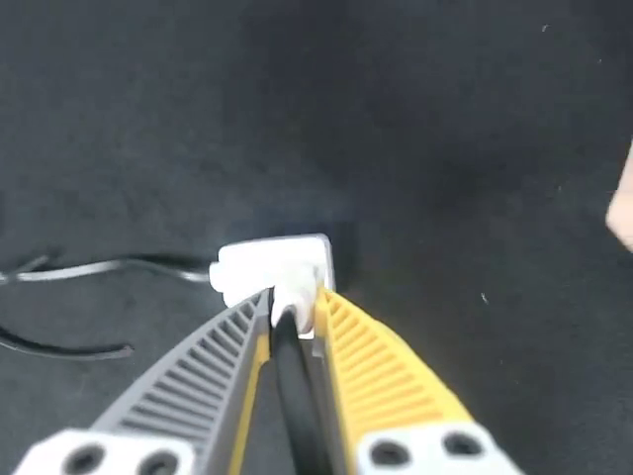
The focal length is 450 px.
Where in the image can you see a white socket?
[267,262]

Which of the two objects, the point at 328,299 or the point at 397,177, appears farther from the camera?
the point at 397,177

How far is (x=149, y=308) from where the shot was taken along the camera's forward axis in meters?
0.24

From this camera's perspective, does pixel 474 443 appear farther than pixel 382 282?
No

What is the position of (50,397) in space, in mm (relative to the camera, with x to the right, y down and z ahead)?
(-146, 95, 258)

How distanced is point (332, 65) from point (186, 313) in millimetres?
144

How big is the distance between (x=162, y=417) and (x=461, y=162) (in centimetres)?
16.4

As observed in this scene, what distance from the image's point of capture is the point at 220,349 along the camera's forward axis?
10.2 cm

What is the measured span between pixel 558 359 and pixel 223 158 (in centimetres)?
17.9

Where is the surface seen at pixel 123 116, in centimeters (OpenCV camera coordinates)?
(-9.7, -6.1, 23.9)

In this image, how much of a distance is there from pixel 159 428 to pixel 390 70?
17.9cm

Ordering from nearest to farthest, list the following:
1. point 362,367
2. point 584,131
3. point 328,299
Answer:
1. point 362,367
2. point 328,299
3. point 584,131

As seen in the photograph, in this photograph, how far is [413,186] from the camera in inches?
8.10

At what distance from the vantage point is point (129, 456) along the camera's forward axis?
70mm

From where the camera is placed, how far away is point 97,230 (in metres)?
0.25

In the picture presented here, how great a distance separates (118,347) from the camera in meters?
0.25

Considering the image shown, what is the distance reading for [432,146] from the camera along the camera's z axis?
0.666 ft

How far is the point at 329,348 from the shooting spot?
10.8 cm
